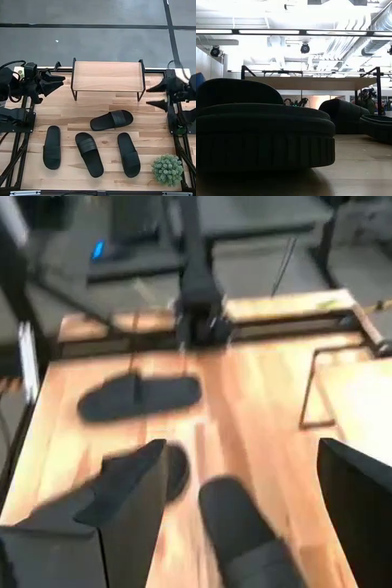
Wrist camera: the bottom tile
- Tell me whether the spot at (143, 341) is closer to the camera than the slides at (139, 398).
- no
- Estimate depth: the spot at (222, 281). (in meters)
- It's 2.633 m away.
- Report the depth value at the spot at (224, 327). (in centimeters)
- 80.6 cm or so.
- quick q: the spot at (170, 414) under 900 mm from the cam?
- yes
